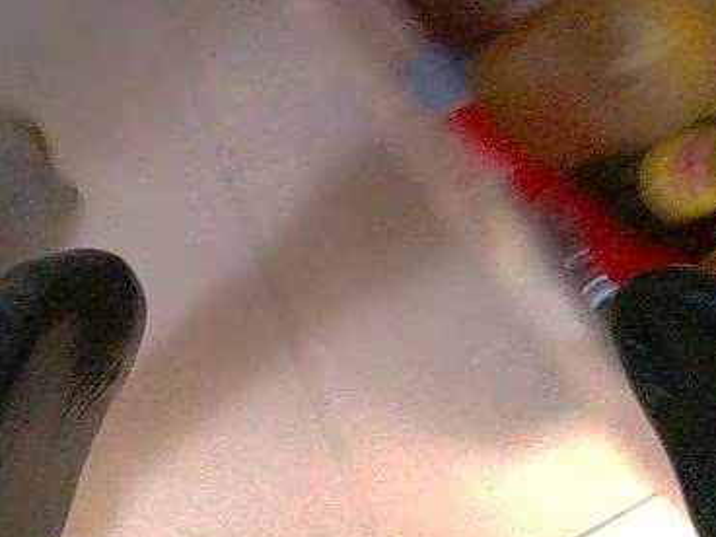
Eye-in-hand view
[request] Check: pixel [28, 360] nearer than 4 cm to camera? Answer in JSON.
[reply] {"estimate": false}
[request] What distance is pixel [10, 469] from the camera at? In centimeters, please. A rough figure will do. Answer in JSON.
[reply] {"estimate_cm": 7}
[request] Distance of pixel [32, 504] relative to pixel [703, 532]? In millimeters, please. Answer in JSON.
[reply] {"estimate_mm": 71}
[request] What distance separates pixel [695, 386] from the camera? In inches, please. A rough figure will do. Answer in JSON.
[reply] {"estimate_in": 3}
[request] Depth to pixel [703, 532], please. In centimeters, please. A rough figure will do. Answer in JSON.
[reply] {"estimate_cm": 9}
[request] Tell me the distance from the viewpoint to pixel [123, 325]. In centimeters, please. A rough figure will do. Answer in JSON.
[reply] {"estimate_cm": 10}
